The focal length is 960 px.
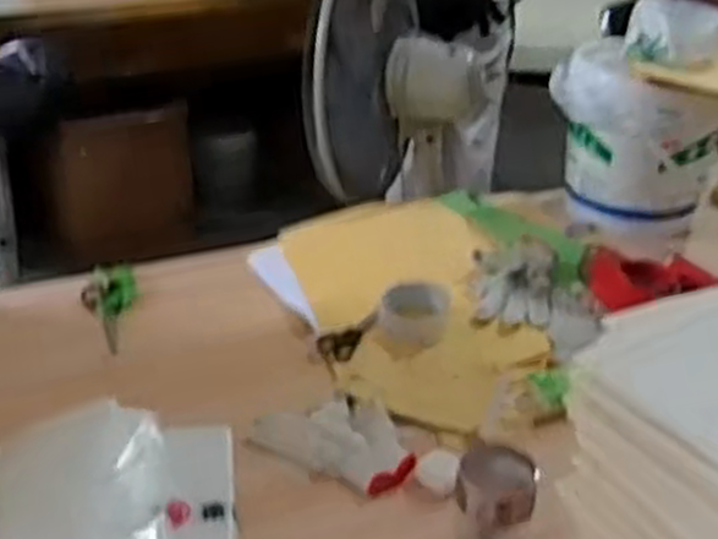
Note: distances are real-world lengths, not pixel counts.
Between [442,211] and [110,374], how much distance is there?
22.59 inches

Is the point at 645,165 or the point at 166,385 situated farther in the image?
the point at 645,165

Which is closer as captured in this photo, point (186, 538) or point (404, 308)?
point (186, 538)

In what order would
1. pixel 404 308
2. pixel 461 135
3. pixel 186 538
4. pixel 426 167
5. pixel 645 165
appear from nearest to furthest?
pixel 186 538 < pixel 404 308 < pixel 645 165 < pixel 426 167 < pixel 461 135

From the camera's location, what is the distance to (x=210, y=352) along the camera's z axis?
1.223m

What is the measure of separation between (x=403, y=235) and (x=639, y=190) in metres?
0.359

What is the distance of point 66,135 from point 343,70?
4.642 ft

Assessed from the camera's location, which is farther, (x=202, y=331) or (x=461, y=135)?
(x=461, y=135)

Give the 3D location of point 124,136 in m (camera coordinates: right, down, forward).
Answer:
(-0.674, -0.381, 2.773)

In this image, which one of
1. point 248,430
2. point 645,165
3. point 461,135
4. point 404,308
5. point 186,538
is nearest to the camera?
point 186,538

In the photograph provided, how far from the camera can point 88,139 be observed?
108.02 inches

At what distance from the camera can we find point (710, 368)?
0.782m

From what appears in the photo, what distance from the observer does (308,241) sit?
4.983 ft

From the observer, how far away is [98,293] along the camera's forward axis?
131.2 centimetres

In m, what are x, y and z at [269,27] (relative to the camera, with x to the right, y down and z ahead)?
(-0.251, -0.679, 2.714)

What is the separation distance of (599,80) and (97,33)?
63.61 inches

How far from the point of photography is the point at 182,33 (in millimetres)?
2641

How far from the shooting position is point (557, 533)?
75.6cm

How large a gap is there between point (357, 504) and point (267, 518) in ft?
0.310

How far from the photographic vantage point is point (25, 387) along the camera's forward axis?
113.9 cm

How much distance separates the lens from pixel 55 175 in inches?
108.56

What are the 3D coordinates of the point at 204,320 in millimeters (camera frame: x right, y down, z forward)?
(-204, 67, 1279)

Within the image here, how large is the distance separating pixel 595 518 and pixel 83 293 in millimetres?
856
